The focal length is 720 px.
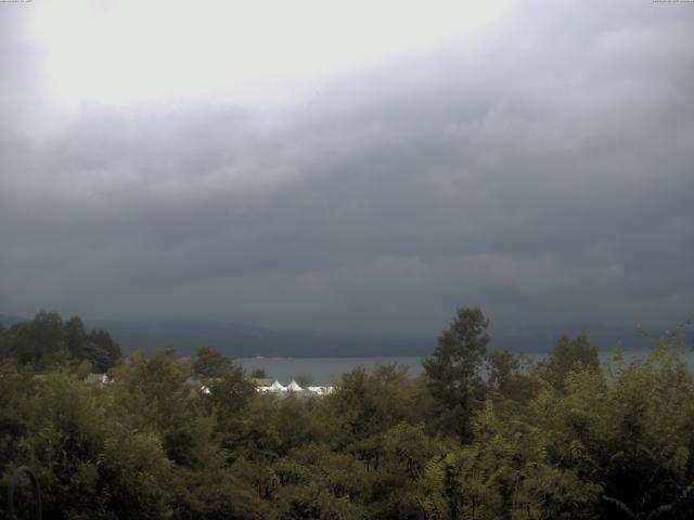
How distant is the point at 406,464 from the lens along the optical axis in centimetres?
2356

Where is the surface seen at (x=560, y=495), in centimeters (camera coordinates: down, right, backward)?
(401, 362, -1230)

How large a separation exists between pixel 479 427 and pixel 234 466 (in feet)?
45.0

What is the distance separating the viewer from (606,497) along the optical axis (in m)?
11.7

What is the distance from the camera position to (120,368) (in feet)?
136

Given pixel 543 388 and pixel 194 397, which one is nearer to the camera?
pixel 543 388

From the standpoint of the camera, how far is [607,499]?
12.3 m

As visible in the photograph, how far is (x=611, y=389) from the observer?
44.4 ft

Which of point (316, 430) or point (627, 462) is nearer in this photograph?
point (627, 462)

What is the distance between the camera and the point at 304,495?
67.5 feet

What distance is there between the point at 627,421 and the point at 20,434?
46.6 feet

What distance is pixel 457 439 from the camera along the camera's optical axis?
106ft

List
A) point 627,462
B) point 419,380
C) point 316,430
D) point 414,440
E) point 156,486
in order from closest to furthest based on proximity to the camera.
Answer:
1. point 627,462
2. point 156,486
3. point 414,440
4. point 316,430
5. point 419,380

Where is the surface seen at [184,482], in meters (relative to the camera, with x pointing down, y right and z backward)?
(7.18, -5.22, -23.28)

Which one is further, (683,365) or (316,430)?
(316,430)

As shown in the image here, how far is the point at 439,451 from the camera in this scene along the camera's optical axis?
22.2 meters

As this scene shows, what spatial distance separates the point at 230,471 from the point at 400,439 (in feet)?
24.6

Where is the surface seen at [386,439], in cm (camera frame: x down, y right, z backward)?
(591, 130, -2383)

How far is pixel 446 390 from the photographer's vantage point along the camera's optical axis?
4209 cm

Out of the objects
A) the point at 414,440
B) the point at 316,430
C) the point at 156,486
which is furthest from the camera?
the point at 316,430

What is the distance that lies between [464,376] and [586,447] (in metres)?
30.1

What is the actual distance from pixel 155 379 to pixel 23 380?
11903mm

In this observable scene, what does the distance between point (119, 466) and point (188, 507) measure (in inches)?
237
